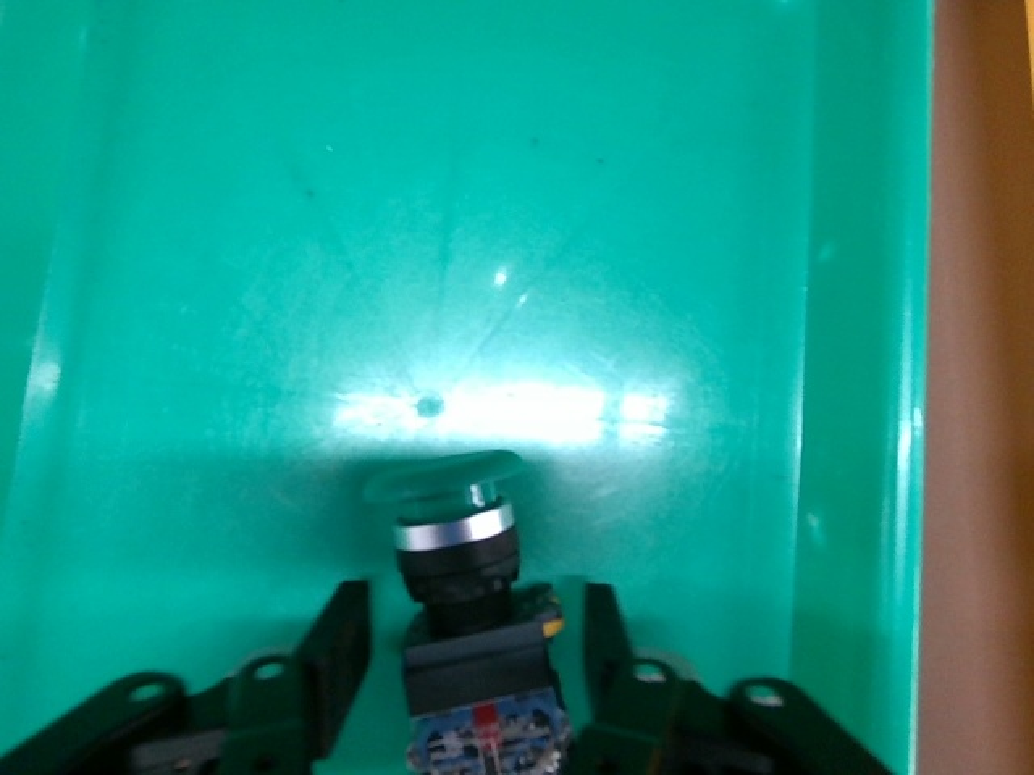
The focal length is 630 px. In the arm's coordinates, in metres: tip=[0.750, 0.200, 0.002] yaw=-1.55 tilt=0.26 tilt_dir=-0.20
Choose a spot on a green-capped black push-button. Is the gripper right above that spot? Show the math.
Green-capped black push-button: at (461, 565)
Where the gripper would land: (479, 617)
Error right in the image ≈ -0.004 m
Error up in the image ≈ 0.017 m
Image right, in the arm's axes = (cos(yaw), sin(yaw)) = (cos(-1.55), sin(-1.55)) = (0.021, -1.000)
Image up, in the arm's axes = (-sin(yaw), cos(yaw)) = (1.000, 0.021)
Move = error right × image right + error up × image up = -0.004 × (0.021, -1.000) + 0.017 × (1.000, 0.021) = (0.017, 0.004) m
Target = tip + move = (0.750, 0.200) + (0.017, 0.004) = (0.767, 0.204) m
Length of the move = √(0.017² + 0.004²) = 0.017 m
Lined up (within 0.02 m)? 0.017 < 0.02, so yes
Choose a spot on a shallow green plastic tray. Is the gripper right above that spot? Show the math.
Shallow green plastic tray: at (194, 242)
Where the gripper would land: (479, 617)
Error right in the image ≈ -0.078 m
Error up in the image ≈ 0.102 m
Image right, in the arm's axes = (cos(yaw), sin(yaw)) = (cos(-1.55), sin(-1.55)) = (0.021, -1.000)
Image up, in the arm's axes = (-sin(yaw), cos(yaw)) = (1.000, 0.021)
Move = error right × image right + error up × image up = -0.078 × (0.021, -1.000) + 0.102 × (1.000, 0.021) = (0.100, 0.080) m
Target = tip + move = (0.750, 0.200) + (0.100, 0.080) = (0.850, 0.280) m
Length of the move = √(0.100² + 0.080²) = 0.128 m
Lined up (within 0.02 m)? 0.128 ≥ 0.02, so no
